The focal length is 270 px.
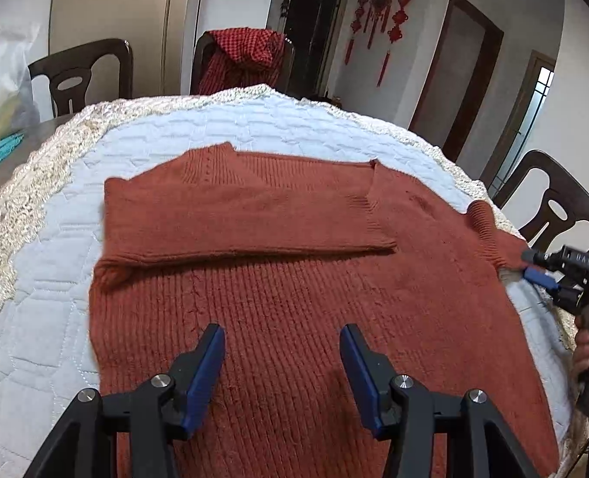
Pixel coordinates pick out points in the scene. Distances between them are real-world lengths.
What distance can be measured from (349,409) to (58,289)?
0.192 meters

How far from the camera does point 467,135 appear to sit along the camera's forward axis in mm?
2321

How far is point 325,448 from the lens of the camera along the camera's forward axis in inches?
3.67

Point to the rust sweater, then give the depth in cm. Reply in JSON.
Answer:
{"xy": [305, 309], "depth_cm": 15.2}

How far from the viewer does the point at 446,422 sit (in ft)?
0.197

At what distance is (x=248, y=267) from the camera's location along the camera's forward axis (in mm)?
166

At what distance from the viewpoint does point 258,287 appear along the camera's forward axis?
0.510ft

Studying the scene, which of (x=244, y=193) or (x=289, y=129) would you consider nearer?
(x=244, y=193)

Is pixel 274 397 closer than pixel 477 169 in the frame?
Yes

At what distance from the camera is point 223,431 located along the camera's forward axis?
9.2 centimetres

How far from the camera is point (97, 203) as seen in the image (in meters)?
0.190

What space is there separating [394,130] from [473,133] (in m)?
2.597

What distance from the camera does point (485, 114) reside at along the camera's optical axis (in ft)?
6.727

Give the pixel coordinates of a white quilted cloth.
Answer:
[37,329]

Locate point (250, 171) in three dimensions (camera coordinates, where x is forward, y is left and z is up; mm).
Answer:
(255, 43, 67)

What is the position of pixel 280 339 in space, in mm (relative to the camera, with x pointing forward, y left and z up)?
(132, 7, -52)

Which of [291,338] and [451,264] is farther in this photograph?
[451,264]

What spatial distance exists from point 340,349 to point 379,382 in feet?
0.132

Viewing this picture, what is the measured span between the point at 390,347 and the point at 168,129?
36.7 centimetres
